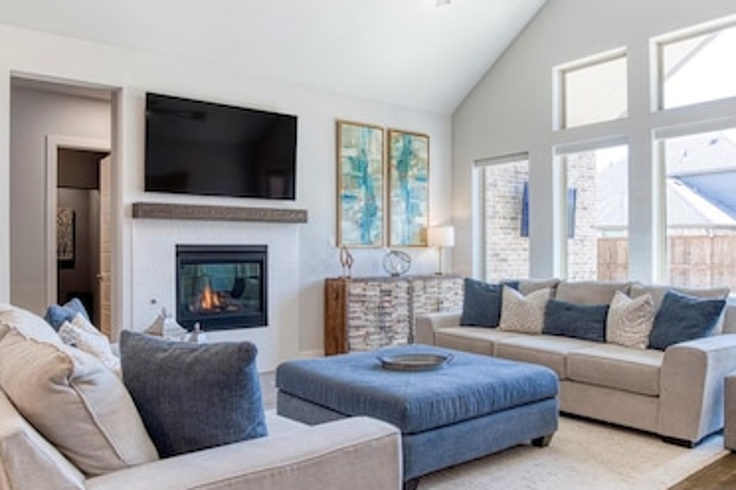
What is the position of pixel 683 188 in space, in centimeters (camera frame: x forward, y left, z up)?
(518, -277, 49)

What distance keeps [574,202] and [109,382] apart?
17.5 feet

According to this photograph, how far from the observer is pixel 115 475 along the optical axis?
1.49m

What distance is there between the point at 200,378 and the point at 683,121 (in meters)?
4.92

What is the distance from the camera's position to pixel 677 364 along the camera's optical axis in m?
3.39

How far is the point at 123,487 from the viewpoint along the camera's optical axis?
55.6 inches

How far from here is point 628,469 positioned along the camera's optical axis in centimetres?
303

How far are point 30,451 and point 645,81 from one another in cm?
551

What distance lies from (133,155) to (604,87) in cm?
442

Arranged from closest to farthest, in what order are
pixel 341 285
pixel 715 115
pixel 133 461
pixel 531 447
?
pixel 133 461 < pixel 531 447 < pixel 715 115 < pixel 341 285

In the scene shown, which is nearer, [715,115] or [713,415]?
[713,415]

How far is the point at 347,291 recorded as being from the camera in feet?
18.8

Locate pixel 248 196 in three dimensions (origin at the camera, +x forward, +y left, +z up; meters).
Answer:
(5.46, 1.11, 0.44)

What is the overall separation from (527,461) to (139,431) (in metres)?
2.23

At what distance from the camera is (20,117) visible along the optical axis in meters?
5.80

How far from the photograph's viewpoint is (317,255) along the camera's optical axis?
6.01 meters

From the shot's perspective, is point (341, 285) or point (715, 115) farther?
point (341, 285)

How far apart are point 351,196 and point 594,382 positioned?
128 inches

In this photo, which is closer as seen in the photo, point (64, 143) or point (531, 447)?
point (531, 447)

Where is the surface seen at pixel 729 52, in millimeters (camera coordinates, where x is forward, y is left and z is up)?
(4928, -3007, 1604)

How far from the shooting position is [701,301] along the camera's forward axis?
12.5 feet

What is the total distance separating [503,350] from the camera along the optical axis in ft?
14.1

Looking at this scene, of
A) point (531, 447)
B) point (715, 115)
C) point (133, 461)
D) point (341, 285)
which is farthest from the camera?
point (341, 285)
